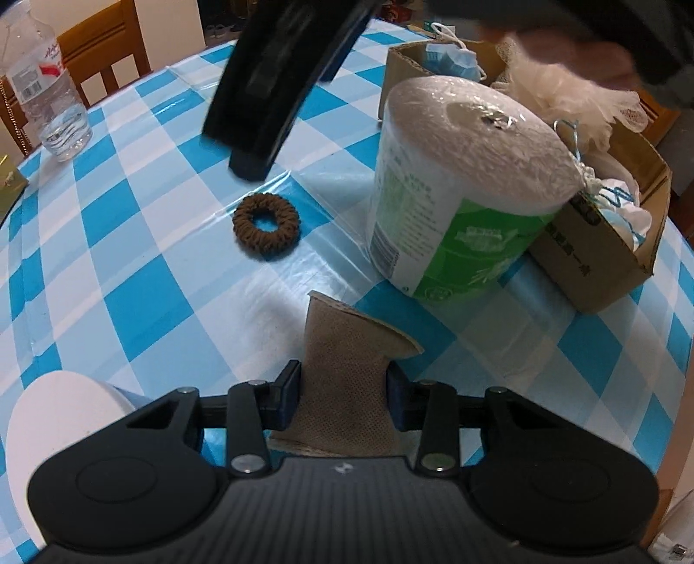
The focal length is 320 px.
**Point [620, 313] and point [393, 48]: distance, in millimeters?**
293 millimetres.

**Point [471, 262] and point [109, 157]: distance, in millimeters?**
351 millimetres.

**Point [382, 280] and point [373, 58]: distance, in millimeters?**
345 millimetres.

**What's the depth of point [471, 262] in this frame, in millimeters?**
147 millimetres.

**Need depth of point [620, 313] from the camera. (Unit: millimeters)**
200 millimetres.

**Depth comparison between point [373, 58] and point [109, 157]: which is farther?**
Point [373, 58].

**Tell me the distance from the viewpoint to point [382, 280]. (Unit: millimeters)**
201 millimetres.

